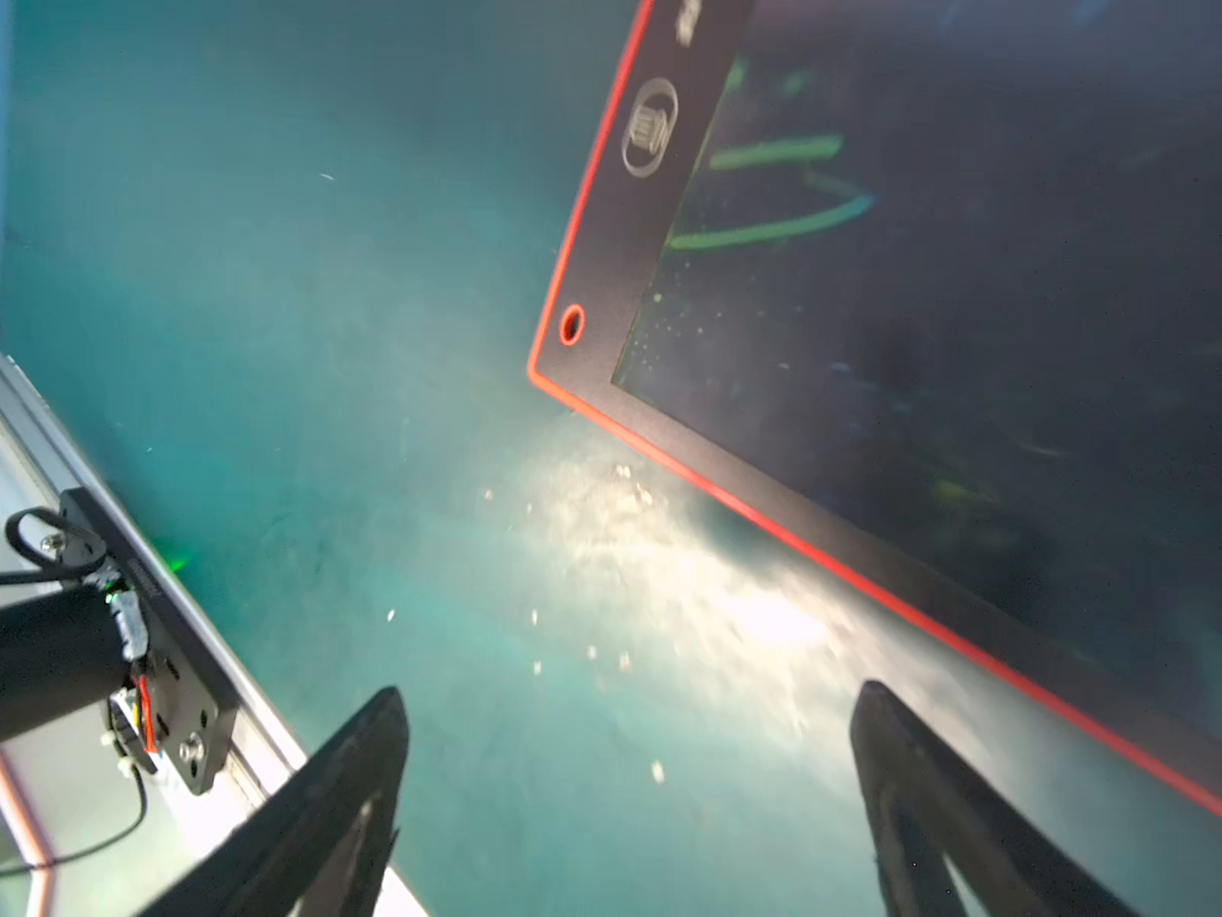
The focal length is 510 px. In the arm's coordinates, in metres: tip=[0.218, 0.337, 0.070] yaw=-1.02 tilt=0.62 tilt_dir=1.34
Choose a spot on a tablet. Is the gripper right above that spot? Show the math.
Tablet: at (950, 284)
Spot straight below the gripper: (728, 620)
Error right in the picture ≈ 0.050 m
Error up in the picture ≈ 0.082 m
Picture right, in the arm's axes = (cos(yaw), sin(yaw)) = (cos(-1.02), sin(-1.02)) = (0.523, -0.852)
Picture up, in the arm's axes = (-sin(yaw), cos(yaw)) = (0.852, 0.523)
Move = error right * picture right + error up * picture up = 0.050 * (0.523, -0.852) + 0.082 * (0.852, 0.523) = (0.096, 0.000) m
Target = tip + move = (0.218, 0.337) + (0.096, 0.000) = (0.314, 0.337) m
Length of the move = sqrt(0.096^2 + 0.000^2) = 0.096 m
Lined up (within 0.02 m)? 0.096 >= 0.02, so no
